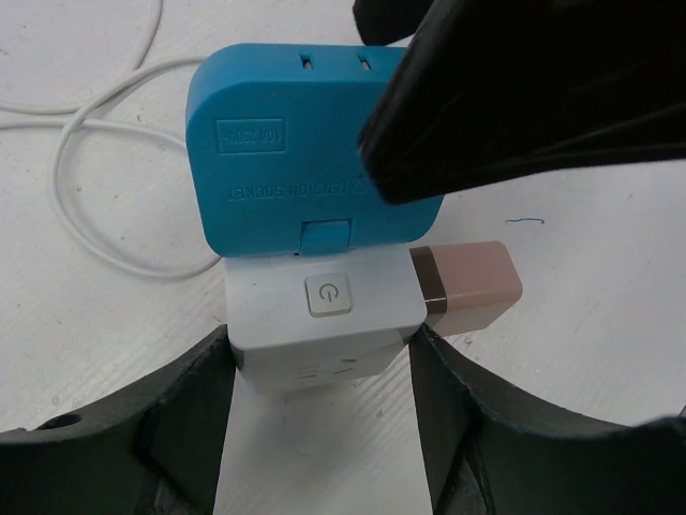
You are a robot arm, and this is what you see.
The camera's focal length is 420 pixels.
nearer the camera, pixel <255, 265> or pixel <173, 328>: pixel <255, 265>
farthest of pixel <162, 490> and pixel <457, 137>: pixel <162, 490>
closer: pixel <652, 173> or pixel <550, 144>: pixel <550, 144>
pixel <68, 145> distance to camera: 19.4 centimeters
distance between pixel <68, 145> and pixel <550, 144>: 21.3 centimeters
